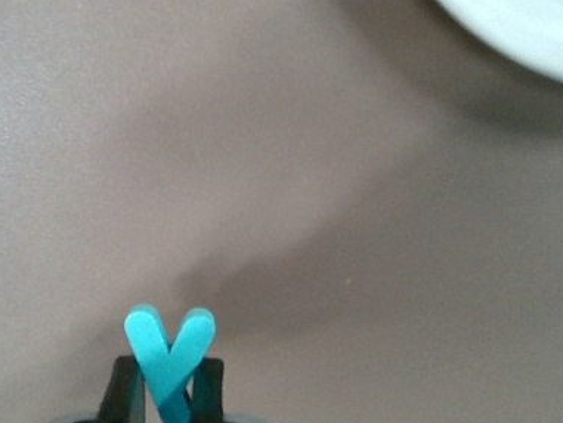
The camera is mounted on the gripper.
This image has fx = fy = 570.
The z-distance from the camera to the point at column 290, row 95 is 191 mm.
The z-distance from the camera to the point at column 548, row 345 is 223 mm.
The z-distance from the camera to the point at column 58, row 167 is 182 mm.
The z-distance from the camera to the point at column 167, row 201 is 191 mm.
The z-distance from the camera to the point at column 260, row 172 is 194 mm.
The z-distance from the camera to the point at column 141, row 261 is 193 mm.
